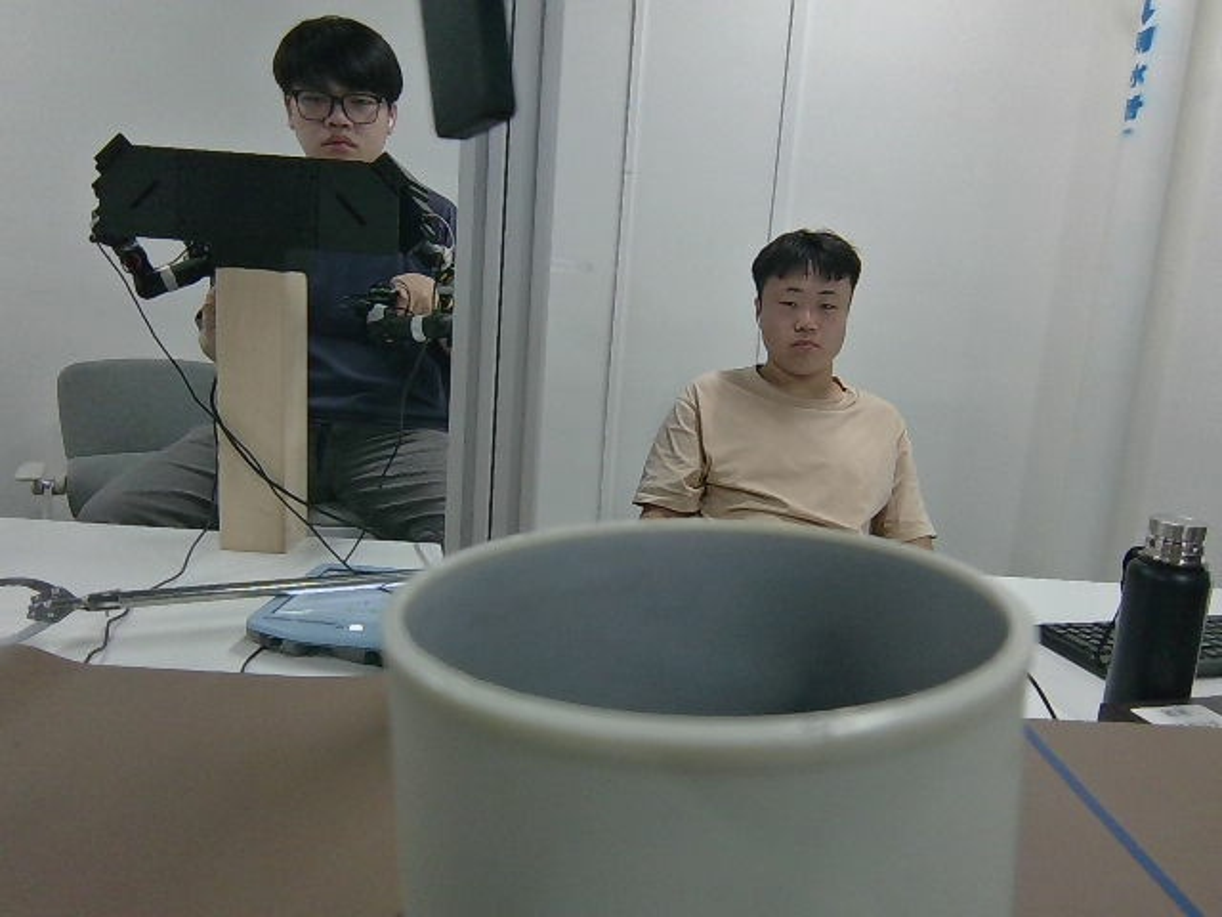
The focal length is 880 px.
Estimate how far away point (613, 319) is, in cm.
250.1
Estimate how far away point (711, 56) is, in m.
2.386
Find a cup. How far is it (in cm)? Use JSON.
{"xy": [833, 688], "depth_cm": 14.8}
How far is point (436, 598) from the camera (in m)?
0.132
